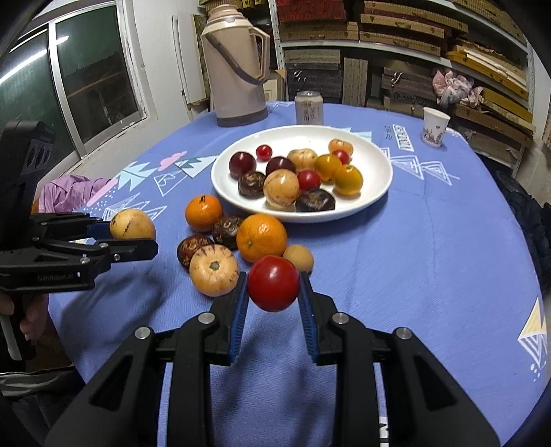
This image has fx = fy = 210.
Along the camera's viewing axis, the paper cup at (x=435, y=126) is 34 cm out.
A string stretched from pixel (x=312, y=84) to the can at (x=309, y=108) would measure 110 cm.
The nearer to the camera, of pixel (x=115, y=105) and the can at (x=309, y=108), is the can at (x=309, y=108).
The depth of pixel (x=185, y=183) is 34 cm.
